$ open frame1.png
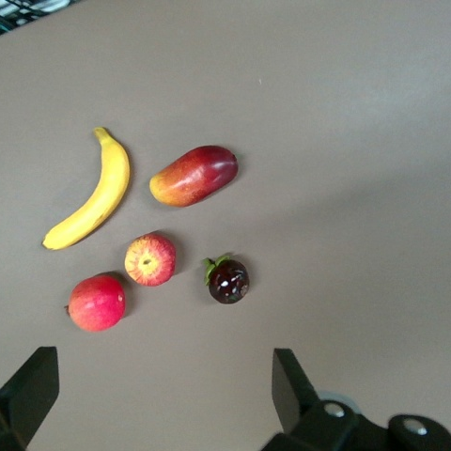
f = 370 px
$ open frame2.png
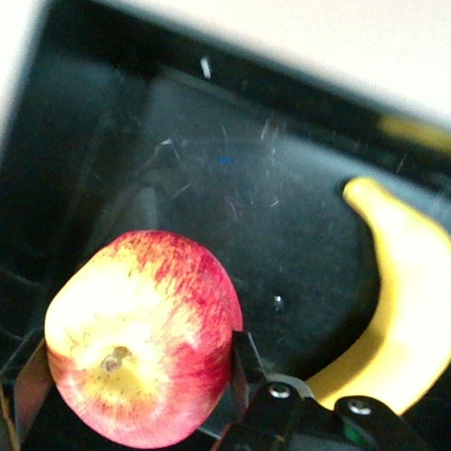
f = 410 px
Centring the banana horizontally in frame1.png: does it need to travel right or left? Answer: Right.
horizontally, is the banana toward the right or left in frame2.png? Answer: Right.
